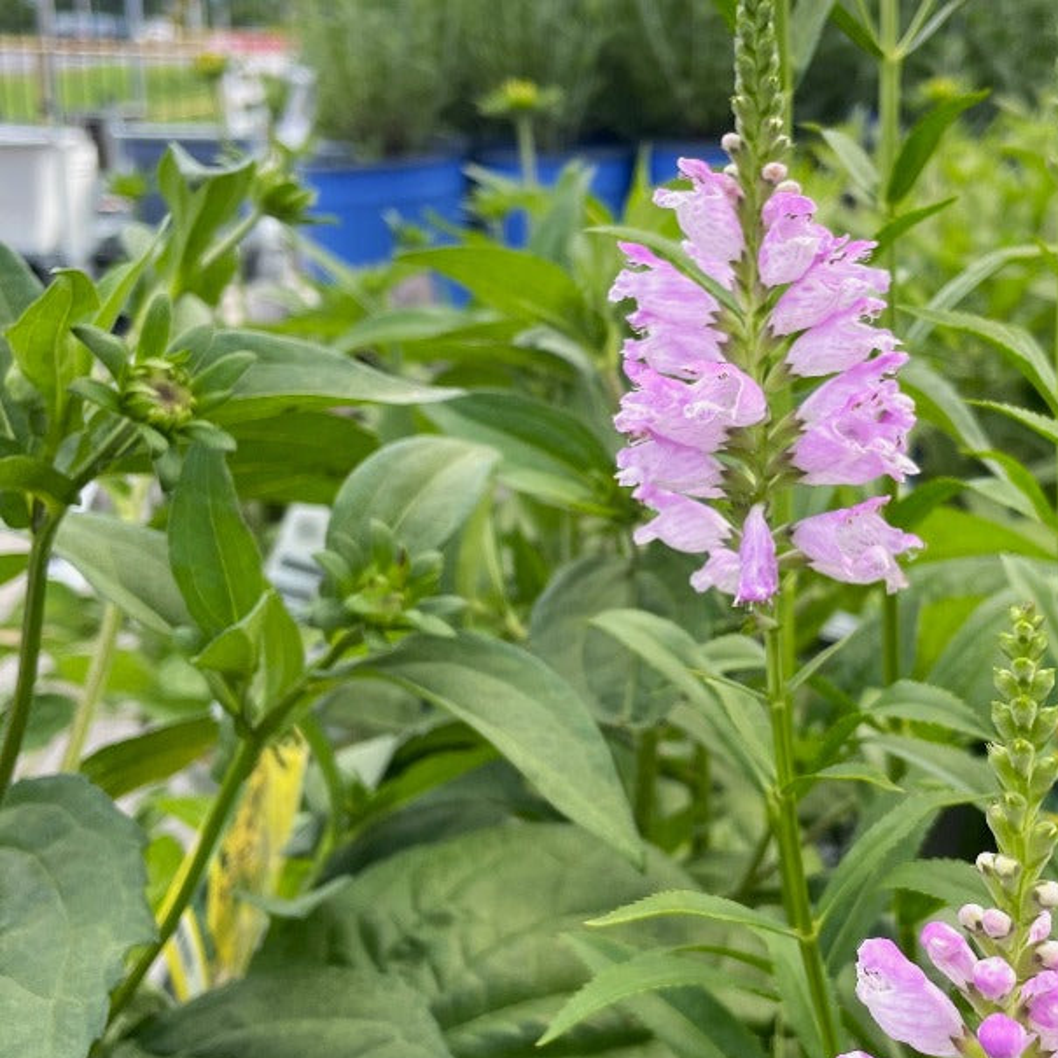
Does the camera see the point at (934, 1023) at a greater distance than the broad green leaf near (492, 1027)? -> No.
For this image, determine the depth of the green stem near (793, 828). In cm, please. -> About 67.1 cm.
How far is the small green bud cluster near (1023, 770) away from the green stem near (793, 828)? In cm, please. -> About 16.1 cm.
